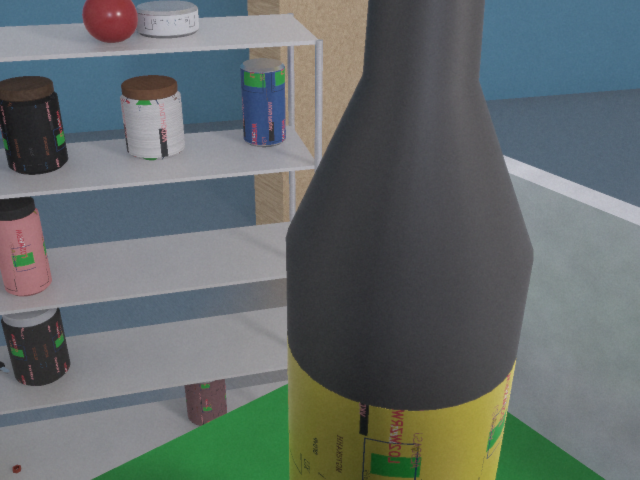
Input: From the viewpoint of this shot, is the spot at pixel (61,207) under 1 m away?
Output: nope
Input: the camera and the spot at pixel (419,206) more than 0.4 m apart?
Output: nope
Input: Depth of the spot at pixel (486,184) from the viewer (metres)?
Output: 0.192 m
